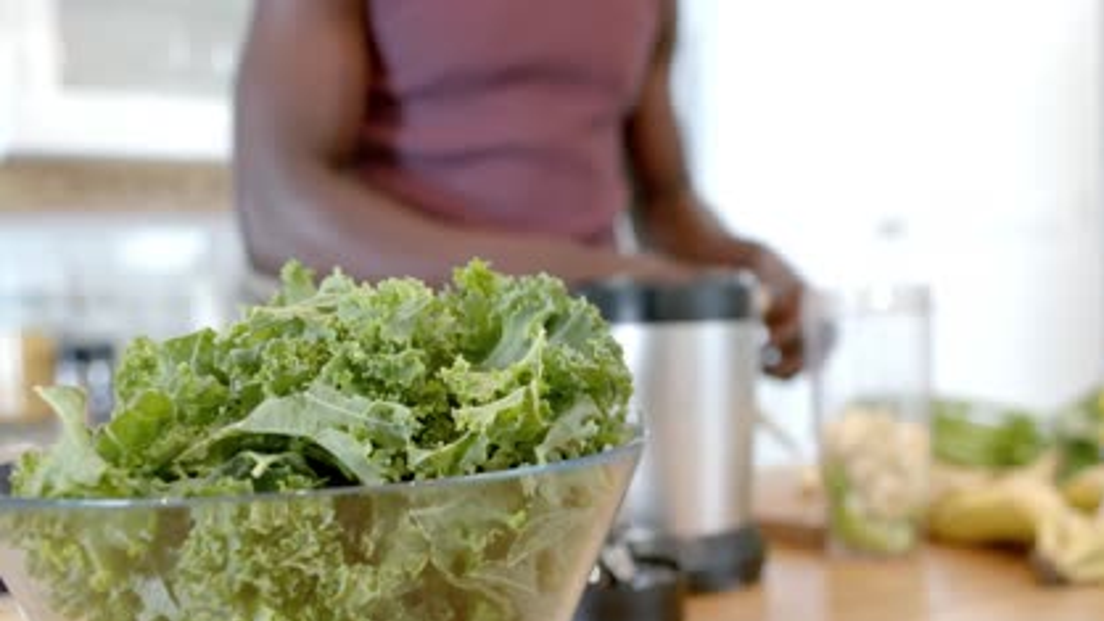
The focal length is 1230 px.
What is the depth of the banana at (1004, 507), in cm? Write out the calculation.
Endpoints: (929, 506), (1065, 508)
Physical size ≈ 10.7 cm
Apparent size = √((1065 - 929)² + (508 - 506)²) = 136 px
Distance from the camera = focal length · physical size / apparent size = 1230 · 10.7 / 136 = 96.8 cm
